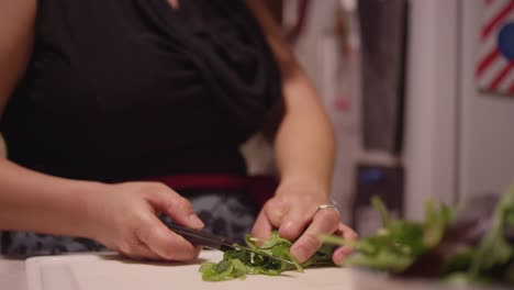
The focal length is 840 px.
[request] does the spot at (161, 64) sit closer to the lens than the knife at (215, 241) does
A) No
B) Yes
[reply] A) No
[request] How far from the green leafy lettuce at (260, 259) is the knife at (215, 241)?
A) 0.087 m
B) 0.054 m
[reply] B) 0.054 m
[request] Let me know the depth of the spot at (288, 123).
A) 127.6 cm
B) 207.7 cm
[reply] A) 127.6 cm
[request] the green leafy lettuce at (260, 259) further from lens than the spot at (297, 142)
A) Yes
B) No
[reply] B) No
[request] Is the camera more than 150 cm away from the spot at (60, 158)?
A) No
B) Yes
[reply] A) No
